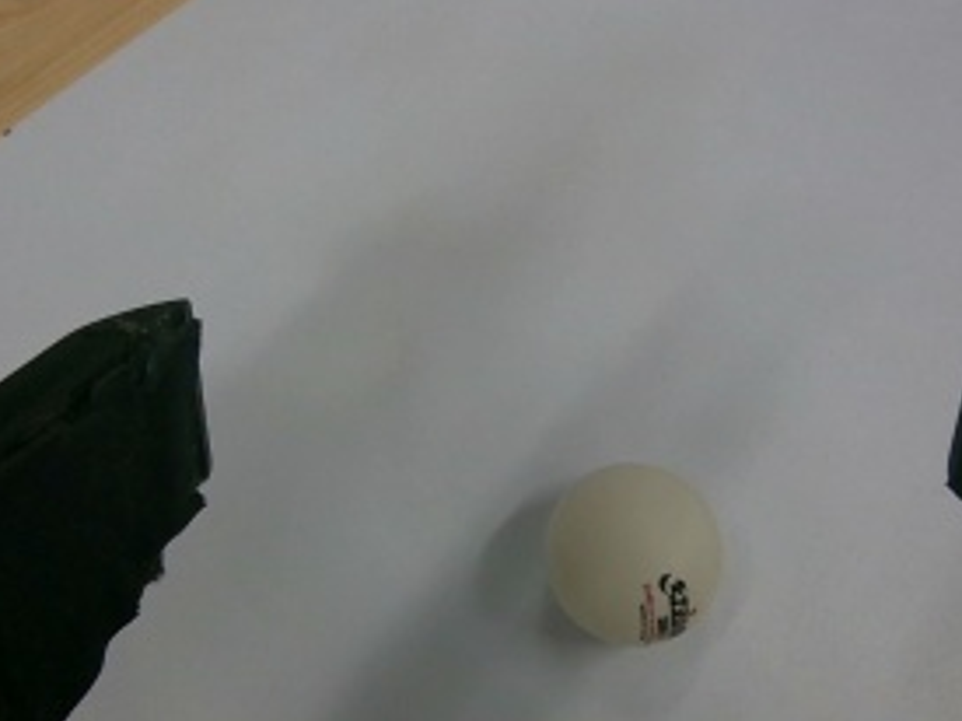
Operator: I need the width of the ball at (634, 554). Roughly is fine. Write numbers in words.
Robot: Four centimetres.
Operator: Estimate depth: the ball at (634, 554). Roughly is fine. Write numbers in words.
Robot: Sixteen centimetres.
